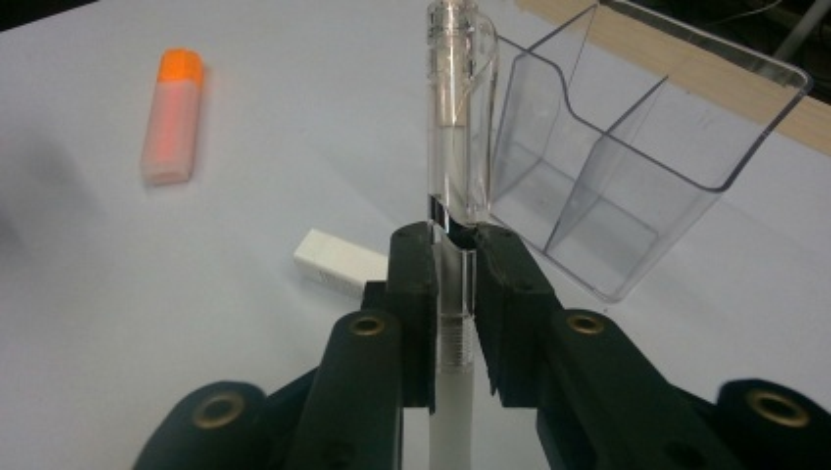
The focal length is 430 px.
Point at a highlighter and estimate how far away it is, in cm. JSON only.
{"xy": [175, 116], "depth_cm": 26.2}
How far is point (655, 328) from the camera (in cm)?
20.2
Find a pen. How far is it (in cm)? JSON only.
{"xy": [455, 147], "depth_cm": 8.7}
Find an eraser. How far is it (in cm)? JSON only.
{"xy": [340, 261], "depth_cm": 19.8}
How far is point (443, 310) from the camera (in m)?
0.092
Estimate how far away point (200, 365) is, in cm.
18.9
